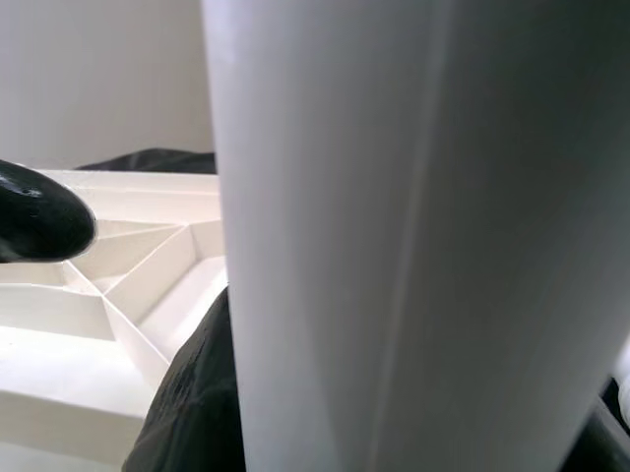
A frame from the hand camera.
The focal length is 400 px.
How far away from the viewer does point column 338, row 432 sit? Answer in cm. Around 6.5 centimetres.
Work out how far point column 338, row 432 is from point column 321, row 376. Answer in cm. Close to 1.1 centimetres.
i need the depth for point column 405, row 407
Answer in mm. Around 61 millimetres.
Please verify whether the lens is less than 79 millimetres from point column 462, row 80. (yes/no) yes
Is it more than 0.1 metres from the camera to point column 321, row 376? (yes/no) no
